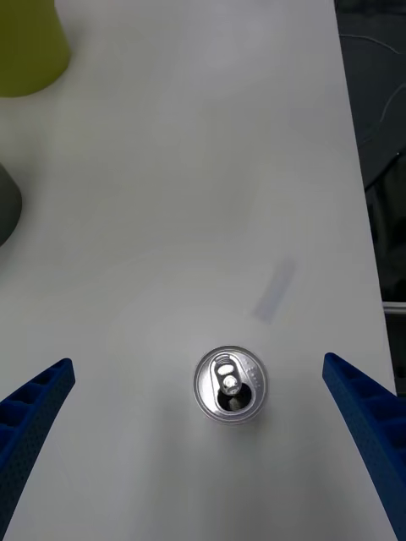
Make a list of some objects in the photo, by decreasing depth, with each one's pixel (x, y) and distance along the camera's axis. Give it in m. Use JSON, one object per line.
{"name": "olive green cup", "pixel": [35, 50], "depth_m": 0.472}
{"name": "silver soda can", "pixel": [230, 383], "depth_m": 0.224}

